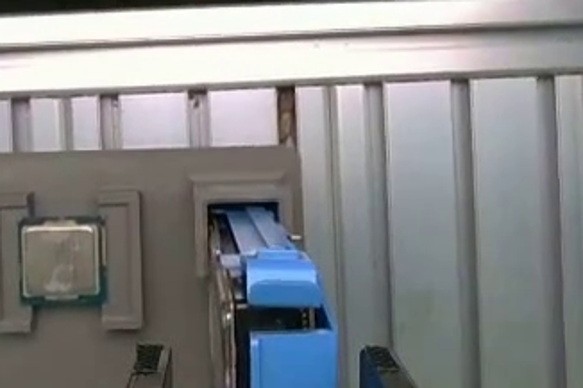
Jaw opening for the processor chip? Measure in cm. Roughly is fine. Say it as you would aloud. four centimetres
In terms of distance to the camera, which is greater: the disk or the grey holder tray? the grey holder tray
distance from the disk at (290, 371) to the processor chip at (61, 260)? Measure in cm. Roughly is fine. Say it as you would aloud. sixteen centimetres
